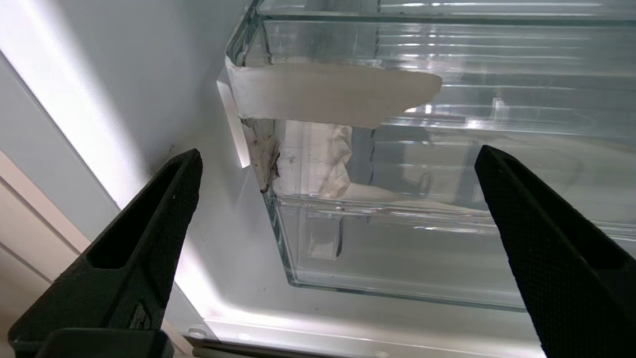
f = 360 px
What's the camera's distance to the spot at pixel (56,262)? around 22.7 centimeters
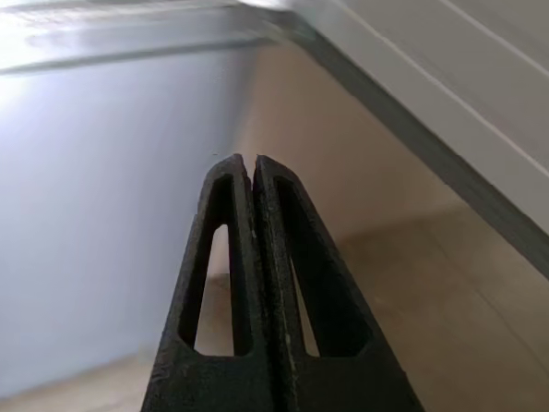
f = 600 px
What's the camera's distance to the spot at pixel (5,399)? around 105.2 centimeters
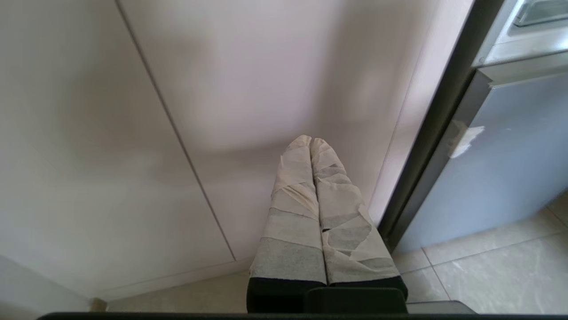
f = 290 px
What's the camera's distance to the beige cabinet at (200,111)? around 50.7 centimeters
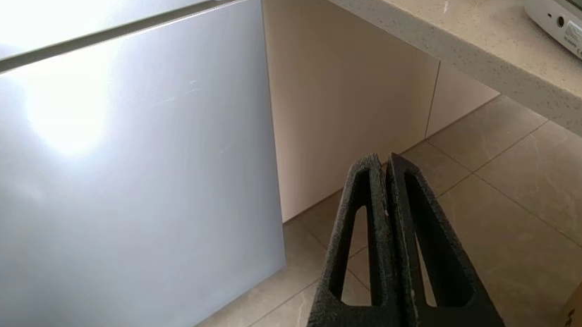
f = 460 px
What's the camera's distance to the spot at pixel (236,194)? around 97.5 centimeters
